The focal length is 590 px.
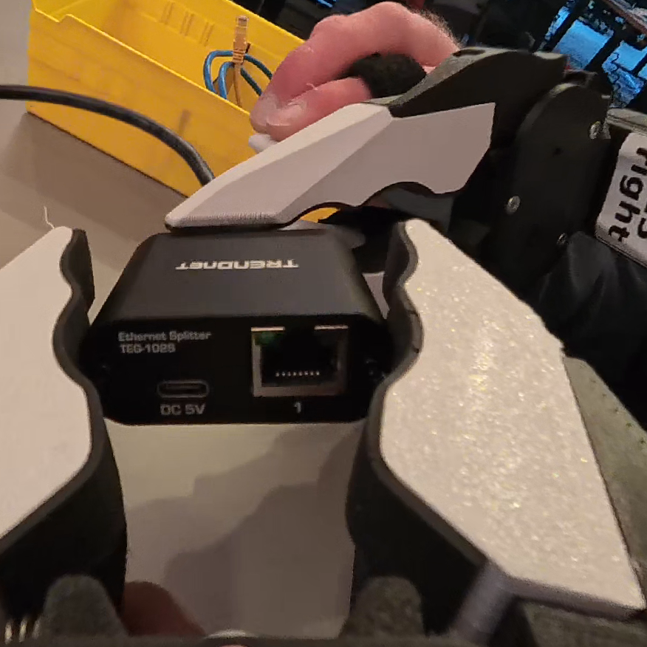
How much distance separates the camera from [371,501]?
7.8 cm

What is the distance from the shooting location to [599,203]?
22.9 centimetres

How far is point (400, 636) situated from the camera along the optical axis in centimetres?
6.0

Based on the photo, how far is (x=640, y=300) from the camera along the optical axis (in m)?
0.405

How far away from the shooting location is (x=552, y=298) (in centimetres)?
38.0
